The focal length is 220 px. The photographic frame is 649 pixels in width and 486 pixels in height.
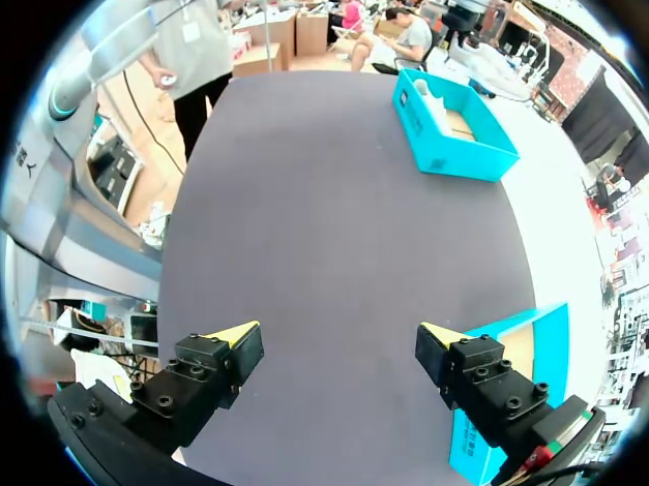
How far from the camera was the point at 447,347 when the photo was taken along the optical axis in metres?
0.078

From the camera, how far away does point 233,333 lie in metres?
0.095

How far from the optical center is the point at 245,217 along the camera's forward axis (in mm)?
458

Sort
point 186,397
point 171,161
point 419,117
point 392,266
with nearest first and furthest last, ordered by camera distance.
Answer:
point 186,397
point 392,266
point 419,117
point 171,161

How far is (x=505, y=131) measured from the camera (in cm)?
42.1

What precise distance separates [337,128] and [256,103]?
1.044 ft

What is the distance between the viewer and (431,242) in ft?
1.453

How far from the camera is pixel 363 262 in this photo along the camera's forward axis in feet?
1.397

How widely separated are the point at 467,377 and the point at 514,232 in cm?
65.3

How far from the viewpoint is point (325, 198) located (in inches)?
18.77

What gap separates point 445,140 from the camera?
0.392 metres

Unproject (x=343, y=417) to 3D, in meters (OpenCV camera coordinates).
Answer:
(0.028, 0.331, 0.316)

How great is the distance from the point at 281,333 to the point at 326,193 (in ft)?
1.012

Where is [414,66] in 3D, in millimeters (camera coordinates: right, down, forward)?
(759, -1584, 1339)

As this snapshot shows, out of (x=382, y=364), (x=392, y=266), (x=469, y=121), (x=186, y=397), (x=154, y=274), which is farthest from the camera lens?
(x=154, y=274)

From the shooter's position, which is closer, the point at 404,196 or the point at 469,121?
the point at 404,196

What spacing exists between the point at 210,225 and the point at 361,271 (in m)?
0.348

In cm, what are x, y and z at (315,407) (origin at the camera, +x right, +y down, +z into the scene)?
(-2.4, 30.8, 32.3)

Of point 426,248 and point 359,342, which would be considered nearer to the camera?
point 359,342

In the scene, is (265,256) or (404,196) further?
(404,196)

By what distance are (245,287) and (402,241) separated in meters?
0.335

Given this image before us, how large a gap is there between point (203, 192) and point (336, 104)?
485mm

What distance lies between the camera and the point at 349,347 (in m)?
0.367
